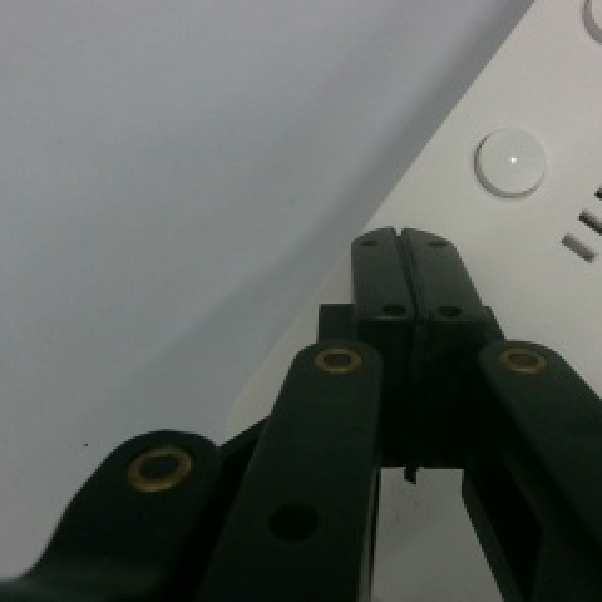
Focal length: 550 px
The round switch button is at a depth of 5 inches.
